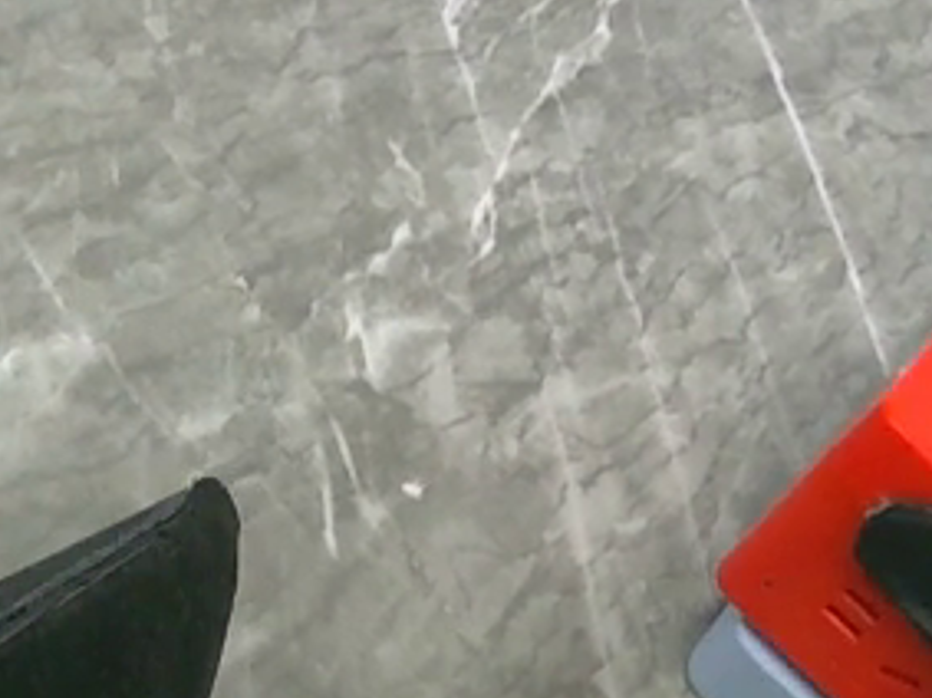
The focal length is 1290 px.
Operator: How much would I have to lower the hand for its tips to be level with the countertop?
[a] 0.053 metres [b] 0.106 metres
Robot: b
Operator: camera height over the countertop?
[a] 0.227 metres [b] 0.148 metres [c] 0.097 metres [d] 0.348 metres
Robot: a
